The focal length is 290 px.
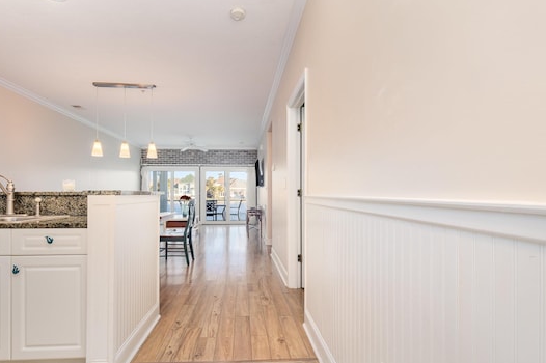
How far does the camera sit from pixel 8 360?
1506 mm

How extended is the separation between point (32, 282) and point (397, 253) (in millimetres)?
1891

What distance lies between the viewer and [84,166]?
5694 millimetres

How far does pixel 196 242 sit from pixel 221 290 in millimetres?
3097

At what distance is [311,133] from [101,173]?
6063mm

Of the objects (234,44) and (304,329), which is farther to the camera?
(234,44)

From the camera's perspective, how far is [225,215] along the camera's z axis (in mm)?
8952

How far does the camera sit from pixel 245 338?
6.49 ft

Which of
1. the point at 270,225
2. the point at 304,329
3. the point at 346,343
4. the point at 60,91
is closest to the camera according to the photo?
the point at 346,343

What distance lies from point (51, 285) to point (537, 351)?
202 cm

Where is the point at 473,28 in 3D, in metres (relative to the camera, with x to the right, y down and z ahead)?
(0.45, -0.34, 0.69)

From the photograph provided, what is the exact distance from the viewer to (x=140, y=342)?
185 centimetres

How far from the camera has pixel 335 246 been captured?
1520 mm

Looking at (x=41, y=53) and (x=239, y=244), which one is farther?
(x=239, y=244)

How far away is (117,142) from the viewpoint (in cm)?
733

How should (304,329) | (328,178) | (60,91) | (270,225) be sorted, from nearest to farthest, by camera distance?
(328,178) < (304,329) < (60,91) < (270,225)

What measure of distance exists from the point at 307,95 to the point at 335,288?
143cm

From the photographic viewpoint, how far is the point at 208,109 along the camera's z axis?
518cm

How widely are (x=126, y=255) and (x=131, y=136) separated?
21.7ft

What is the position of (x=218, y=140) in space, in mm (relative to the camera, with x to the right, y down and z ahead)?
(-1552, -1132, 7979)

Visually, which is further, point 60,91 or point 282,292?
point 60,91

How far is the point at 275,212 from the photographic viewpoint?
4.30 meters

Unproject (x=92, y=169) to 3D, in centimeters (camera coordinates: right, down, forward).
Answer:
(-397, -25, 604)
